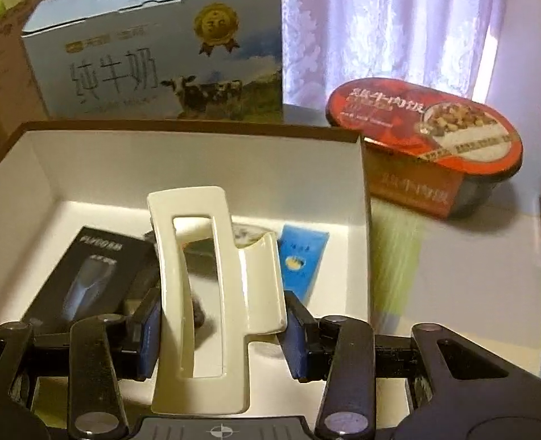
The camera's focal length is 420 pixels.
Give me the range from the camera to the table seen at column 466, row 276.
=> From the viewpoint of this photo, the table seen at column 466, row 276 is 37.7 cm away.
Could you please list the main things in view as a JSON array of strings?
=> ["open box with a white interior", "cream-colored plastic piece with a rectangular opening", "black box", "blue packet", "milk carton box", "red-lidded meal bowl", "curtain", "table", "black gripper"]
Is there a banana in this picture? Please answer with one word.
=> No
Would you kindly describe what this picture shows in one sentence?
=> A black gripper holds a cream-colored plastic piece over an open white-lined box containing a few items, with a milk carton box and a red-lidded meal bowl behind it.
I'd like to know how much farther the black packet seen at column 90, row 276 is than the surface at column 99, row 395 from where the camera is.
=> The offset in depth of the black packet seen at column 90, row 276 relative to the surface at column 99, row 395 is 26.8 cm.
